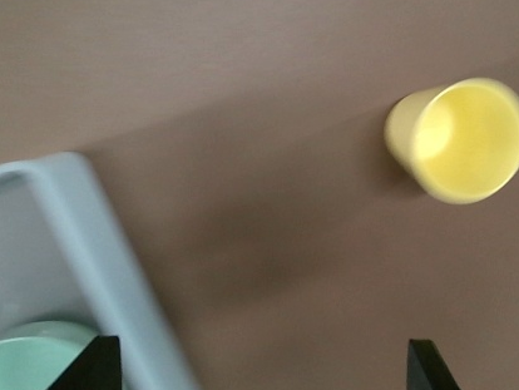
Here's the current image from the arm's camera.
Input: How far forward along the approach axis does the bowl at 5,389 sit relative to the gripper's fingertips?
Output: 19cm or so.
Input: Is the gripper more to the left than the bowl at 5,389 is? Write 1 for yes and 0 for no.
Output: 0
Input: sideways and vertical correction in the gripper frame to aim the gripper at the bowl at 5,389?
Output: Go 21cm to the left and 12cm down.
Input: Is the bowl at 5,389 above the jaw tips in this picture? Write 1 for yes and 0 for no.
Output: 0.
